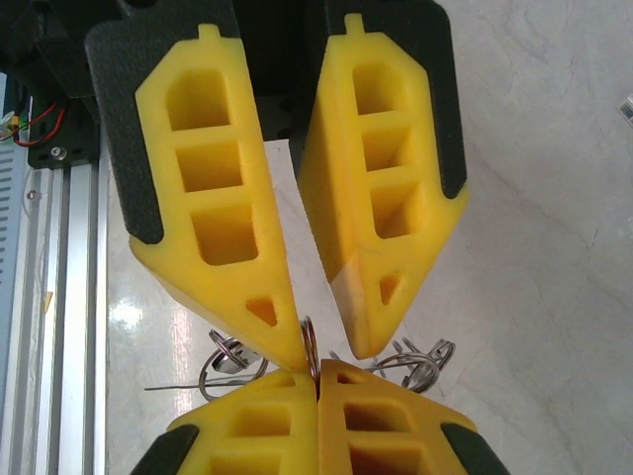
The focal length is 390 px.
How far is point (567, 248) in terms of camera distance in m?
0.344

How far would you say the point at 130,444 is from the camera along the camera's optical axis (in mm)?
316

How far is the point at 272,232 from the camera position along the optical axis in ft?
0.236

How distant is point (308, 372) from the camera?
3.26 inches

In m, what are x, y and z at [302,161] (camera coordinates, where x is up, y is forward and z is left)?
(0.023, 0.117, 0.003)

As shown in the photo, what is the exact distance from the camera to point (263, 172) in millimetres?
72

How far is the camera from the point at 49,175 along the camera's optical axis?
1.289 feet

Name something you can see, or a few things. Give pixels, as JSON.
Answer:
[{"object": "keyring", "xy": [310, 341]}]

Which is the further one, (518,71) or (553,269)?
(518,71)

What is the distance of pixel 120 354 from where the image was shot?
13.31 inches

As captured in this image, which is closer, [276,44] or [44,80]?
[276,44]

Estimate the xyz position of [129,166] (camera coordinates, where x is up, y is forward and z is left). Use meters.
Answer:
(0.012, 0.066, 0.031)

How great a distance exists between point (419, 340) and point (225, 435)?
29.1cm

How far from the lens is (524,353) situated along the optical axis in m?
0.320

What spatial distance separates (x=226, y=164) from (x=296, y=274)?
0.281 meters

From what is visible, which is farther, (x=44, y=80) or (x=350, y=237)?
(x=44, y=80)

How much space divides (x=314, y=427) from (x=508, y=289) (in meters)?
0.322
